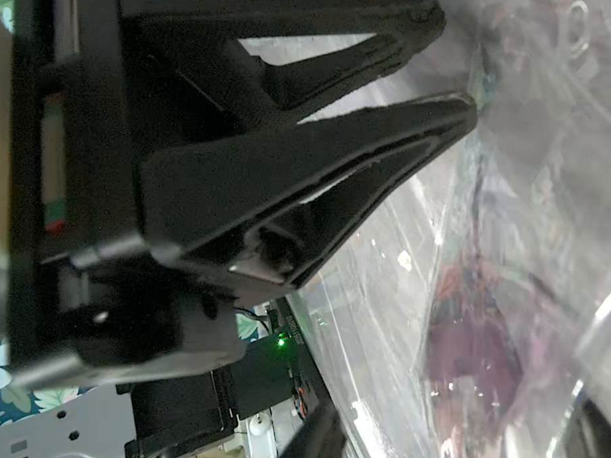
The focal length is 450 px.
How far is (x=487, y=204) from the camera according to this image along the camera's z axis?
0.130m

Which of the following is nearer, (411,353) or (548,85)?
(548,85)

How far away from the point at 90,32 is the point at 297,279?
3.04 inches

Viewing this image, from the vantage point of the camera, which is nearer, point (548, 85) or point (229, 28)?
point (548, 85)

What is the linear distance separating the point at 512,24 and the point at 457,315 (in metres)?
0.102

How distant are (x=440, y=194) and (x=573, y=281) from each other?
63 millimetres

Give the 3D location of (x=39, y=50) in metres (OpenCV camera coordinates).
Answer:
(-0.062, -0.042, 0.129)

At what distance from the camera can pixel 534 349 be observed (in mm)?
124

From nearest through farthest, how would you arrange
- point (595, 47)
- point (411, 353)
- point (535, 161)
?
point (595, 47), point (535, 161), point (411, 353)

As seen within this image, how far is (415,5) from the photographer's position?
0.127 meters

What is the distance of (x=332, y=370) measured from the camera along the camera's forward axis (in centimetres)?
39.3

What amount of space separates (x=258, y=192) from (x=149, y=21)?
50mm

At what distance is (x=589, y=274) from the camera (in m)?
0.097

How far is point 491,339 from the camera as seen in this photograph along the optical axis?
146mm

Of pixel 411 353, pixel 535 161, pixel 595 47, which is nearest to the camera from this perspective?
pixel 595 47

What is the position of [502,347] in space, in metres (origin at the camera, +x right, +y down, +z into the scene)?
(0.064, 0.036, 0.140)

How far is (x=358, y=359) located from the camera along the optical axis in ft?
1.031

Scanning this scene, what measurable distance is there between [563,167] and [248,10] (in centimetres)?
9.1

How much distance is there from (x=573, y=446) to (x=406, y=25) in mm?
111

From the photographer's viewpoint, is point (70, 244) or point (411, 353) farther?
point (411, 353)

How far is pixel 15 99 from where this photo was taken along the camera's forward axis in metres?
0.125

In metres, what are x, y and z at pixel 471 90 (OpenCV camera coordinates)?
(0.049, -0.039, 0.125)

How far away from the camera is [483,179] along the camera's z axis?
0.424 feet
